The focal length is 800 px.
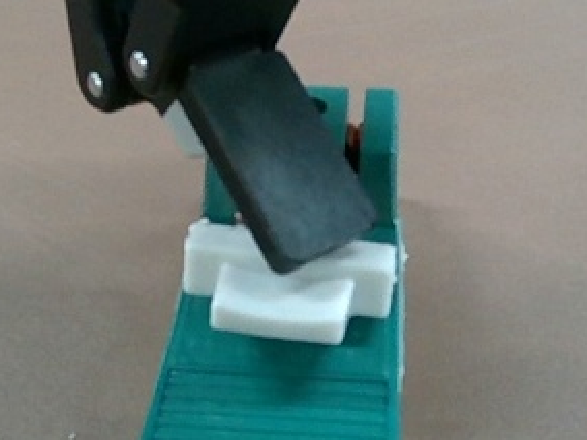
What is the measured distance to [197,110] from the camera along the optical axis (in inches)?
5.43

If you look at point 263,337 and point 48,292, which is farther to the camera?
point 48,292

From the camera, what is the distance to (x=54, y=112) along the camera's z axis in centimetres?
27.5

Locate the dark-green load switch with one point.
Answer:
(273, 438)

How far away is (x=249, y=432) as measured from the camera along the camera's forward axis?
0.442ft

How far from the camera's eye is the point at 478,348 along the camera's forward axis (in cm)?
18.7

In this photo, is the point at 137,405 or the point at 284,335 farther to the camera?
the point at 137,405

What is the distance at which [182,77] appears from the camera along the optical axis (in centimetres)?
14.0

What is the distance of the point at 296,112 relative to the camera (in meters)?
0.14

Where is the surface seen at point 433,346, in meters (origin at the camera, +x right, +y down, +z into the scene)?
(0.033, 0.030, 0.188)

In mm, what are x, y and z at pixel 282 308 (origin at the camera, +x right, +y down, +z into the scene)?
(-2, 16, 141)

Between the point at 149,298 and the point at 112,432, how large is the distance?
0.134 feet

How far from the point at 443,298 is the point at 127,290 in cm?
8.0

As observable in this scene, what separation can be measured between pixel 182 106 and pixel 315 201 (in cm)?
2.9

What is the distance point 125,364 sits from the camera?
186mm

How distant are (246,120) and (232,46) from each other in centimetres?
1.4

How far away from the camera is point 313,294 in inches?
5.64

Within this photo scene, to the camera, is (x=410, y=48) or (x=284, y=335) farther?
(x=410, y=48)
